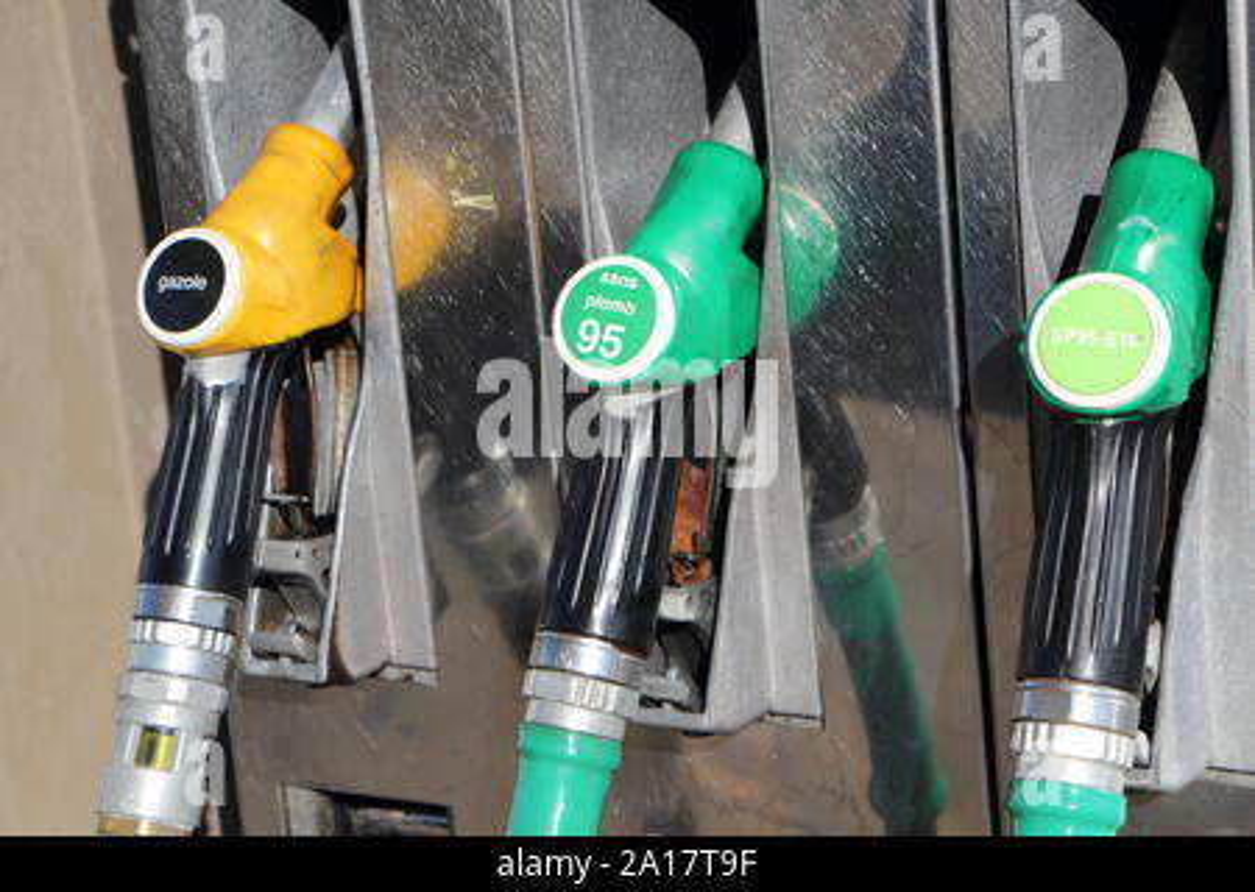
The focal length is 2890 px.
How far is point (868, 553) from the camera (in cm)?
140.3
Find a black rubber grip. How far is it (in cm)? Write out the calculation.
Position in the image: (1097, 553)
Edges: (1077, 678), (1119, 422)
Apparent size = sqrt((1119 - 1077)^2 + (678 - 422)^2) = 259 px
Actual size: about 11.4 cm
Distance from the camera = focal length * actual size / apparent size = 2890 * 11.4 / 259 = 127.2 cm
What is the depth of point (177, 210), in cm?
151.3
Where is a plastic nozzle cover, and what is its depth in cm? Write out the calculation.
Position in the image: (1130, 296)
Edges: (1091, 416), (1181, 157)
Apparent size = sqrt((1181 - 1091)^2 + (416 - 157)^2) = 274 px
Actual size: about 11.8 cm
Distance from the camera = focal length * actual size / apparent size = 2890 * 11.8 / 274 = 124.5 cm
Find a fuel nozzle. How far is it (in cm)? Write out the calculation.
Position in the image: (221, 450)
Edges: (143, 834), (338, 48)
Apparent size = sqrt((338 - 143)^2 + (834 - 48)^2) = 810 px
Actual size: about 39.3 cm
Distance from the camera = focal length * actual size / apparent size = 2890 * 39.3 / 810 = 140.2 cm
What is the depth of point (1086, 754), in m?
1.246
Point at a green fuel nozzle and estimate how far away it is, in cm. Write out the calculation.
Position in the image: (631, 472)
Edges: (542, 834), (743, 110)
Apparent size = sqrt((743 - 542)^2 + (834 - 110)^2) = 751 px
Actual size: about 34.7 cm
Distance from the camera = focal length * actual size / apparent size = 2890 * 34.7 / 751 = 133.5 cm
